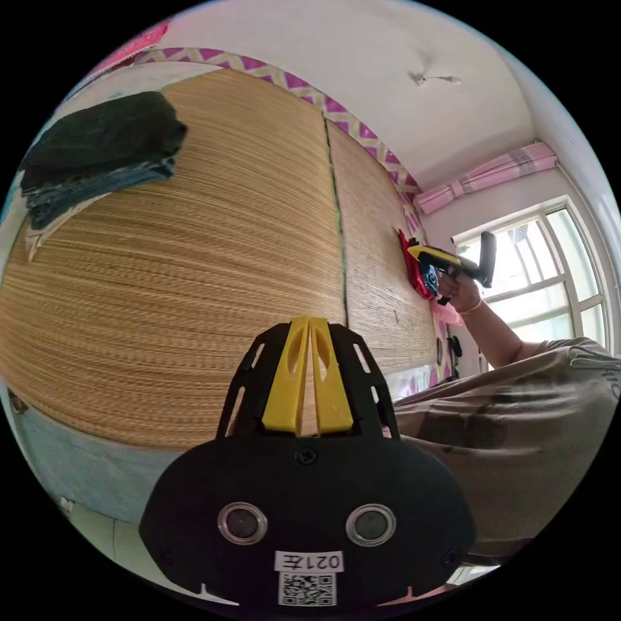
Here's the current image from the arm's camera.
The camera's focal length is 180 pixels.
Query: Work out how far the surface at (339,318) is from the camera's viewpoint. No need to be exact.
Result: I'd estimate 62 cm.
